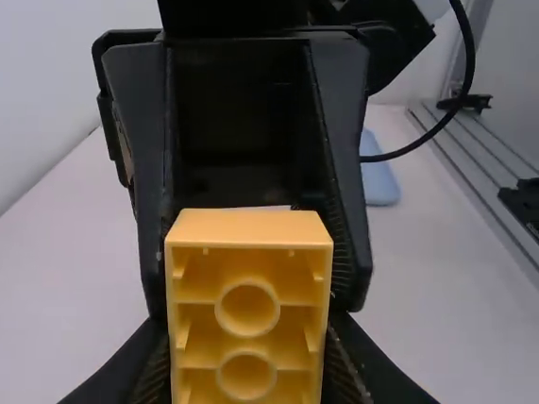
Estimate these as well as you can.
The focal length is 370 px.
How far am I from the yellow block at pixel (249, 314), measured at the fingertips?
19 millimetres

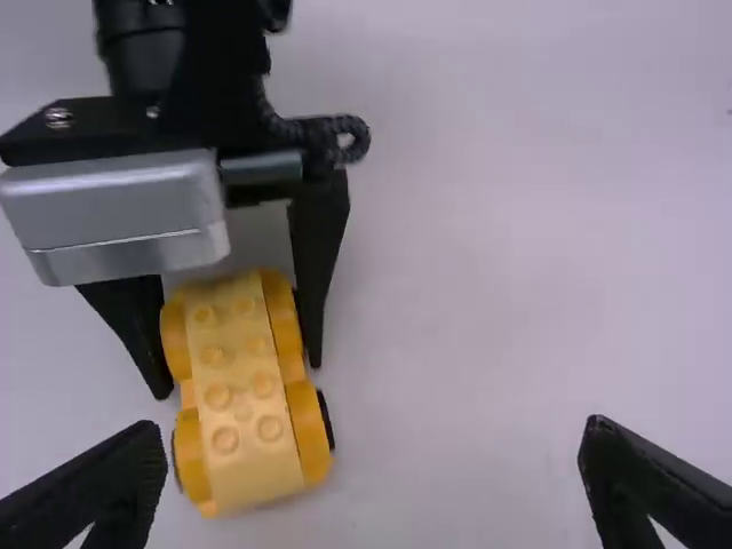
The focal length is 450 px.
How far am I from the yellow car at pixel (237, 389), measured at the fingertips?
85 millimetres

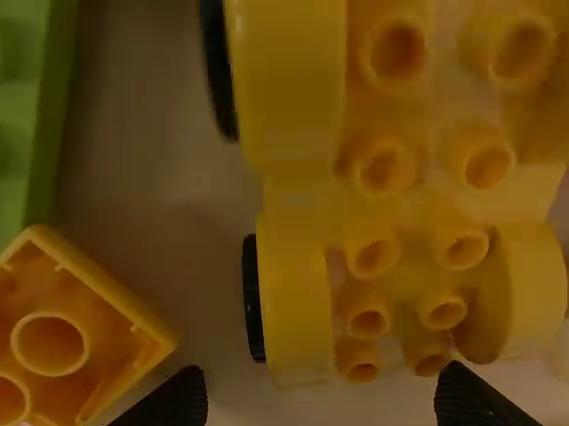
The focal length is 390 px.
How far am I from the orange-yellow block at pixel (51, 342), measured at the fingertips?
58 millimetres

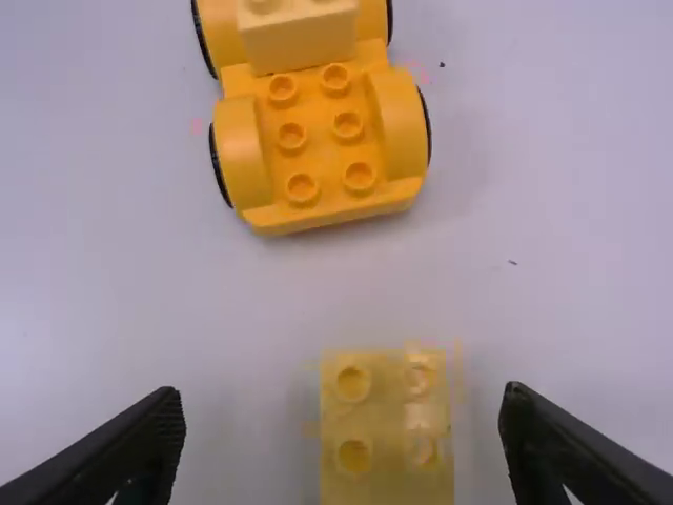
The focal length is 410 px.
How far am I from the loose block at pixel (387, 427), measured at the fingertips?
12 millimetres

